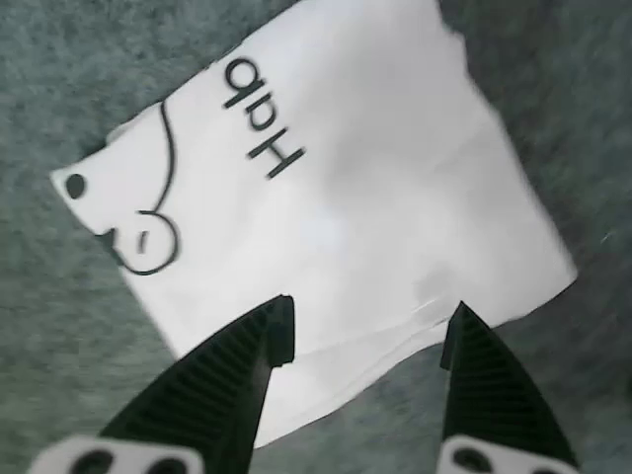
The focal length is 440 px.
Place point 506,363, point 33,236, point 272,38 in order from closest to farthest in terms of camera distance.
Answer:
point 506,363
point 272,38
point 33,236

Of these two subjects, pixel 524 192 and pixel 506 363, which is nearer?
pixel 506 363

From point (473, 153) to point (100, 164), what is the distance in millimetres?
159

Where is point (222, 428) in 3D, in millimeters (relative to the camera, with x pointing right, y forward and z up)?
(-19, 83, -35)

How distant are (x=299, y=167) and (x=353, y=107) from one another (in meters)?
0.03

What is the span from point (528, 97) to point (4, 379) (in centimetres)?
27.5

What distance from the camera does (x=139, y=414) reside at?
84 millimetres

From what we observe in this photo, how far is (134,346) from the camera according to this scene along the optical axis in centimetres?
21.1

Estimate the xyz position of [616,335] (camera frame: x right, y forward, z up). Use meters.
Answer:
(0.126, 0.193, -0.042)

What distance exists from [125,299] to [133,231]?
33 millimetres

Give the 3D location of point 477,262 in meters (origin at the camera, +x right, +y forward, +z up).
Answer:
(0.065, 0.191, -0.011)

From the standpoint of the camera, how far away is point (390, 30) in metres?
0.18

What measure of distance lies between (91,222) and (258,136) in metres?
0.09

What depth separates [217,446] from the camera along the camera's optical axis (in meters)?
0.08

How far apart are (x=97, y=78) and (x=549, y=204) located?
0.20 meters

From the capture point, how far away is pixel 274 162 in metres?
0.19

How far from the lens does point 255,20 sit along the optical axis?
7.05 inches

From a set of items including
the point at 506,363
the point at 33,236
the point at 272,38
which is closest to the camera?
the point at 506,363

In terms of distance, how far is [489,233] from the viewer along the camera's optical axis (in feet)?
0.62

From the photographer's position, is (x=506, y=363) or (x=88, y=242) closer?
(x=506, y=363)

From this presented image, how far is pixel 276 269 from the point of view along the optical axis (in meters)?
0.20

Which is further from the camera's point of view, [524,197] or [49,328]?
[49,328]

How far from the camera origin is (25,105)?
192 mm
